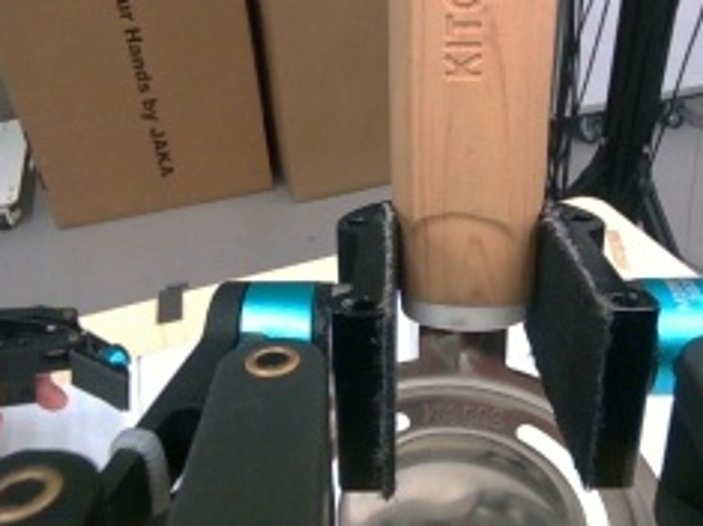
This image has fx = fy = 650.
| estimated depth of the handle at 468,55 | 4 inches |
| camera range to the spot at pixel 629,106 | 50 inches |
| the spot at pixel 79,366 distance to camera | 14 inches |
| relative depth the spot at pixel 136,387 wrt the spot at pixel 683,369 | 16 inches |
| depth offset the spot at pixel 46,413 relative to the spot at pixel 510,34 | 15 inches |
| the spot at pixel 46,413 distance from the spot at pixel 510,34 | 18 inches |
| depth of the spot at pixel 186,210 | 79 inches |
